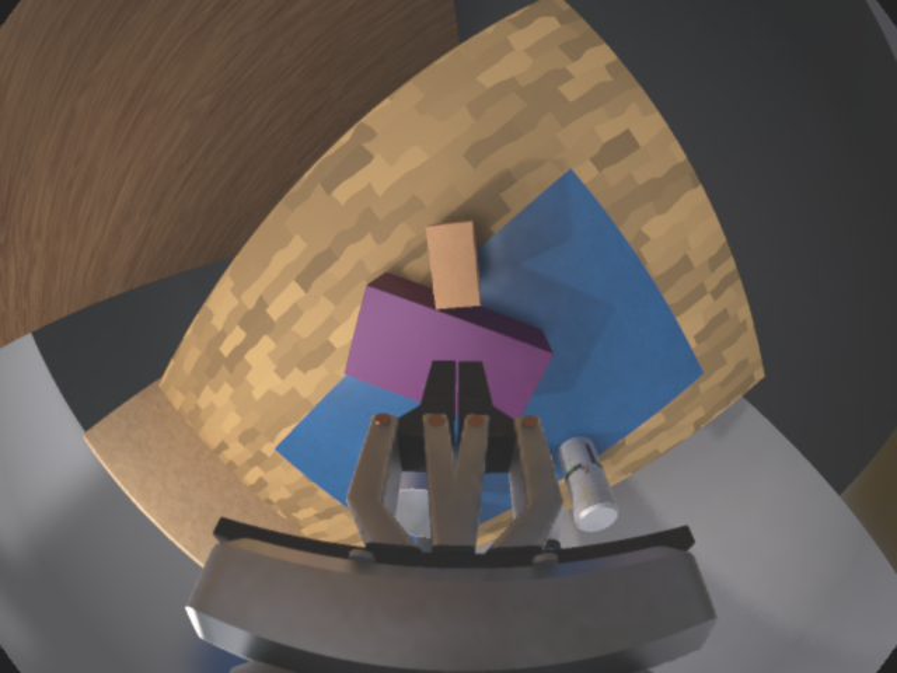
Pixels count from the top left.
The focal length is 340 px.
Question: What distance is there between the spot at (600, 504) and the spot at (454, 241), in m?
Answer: 0.310 m

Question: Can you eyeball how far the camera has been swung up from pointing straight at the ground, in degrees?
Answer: 21°

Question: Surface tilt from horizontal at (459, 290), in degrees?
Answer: 0°

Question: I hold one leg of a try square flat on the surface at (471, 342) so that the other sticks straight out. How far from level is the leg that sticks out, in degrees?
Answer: 90°

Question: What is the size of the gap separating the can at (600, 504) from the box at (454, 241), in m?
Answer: 0.247 m

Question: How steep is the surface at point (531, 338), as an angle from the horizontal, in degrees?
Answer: 89°

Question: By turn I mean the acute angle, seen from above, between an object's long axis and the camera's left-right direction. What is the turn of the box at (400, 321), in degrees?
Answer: 20°

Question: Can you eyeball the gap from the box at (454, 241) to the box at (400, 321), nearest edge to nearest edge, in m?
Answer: 0.007 m

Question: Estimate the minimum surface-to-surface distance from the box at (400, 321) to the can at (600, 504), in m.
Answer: 0.109 m

